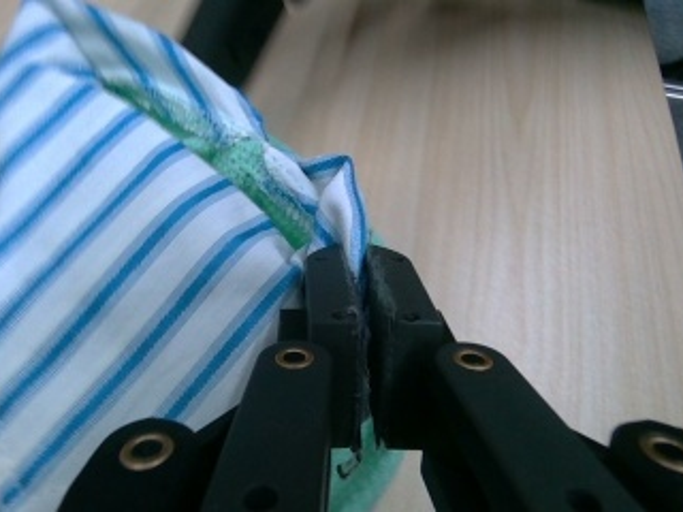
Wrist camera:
Measured point to point, the striped cloth at (118, 246) and the point at (611, 216) are 0.178 m apart.
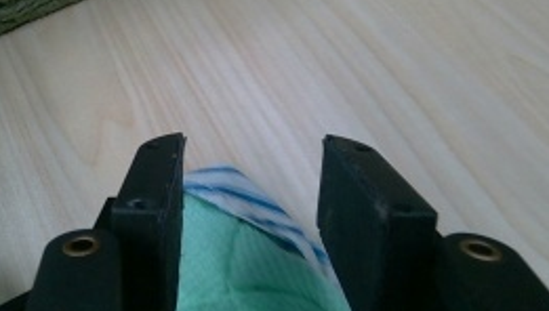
Measured point to point, the point at (425, 26) and the striped cloth at (226, 185) are 0.123 m apart.
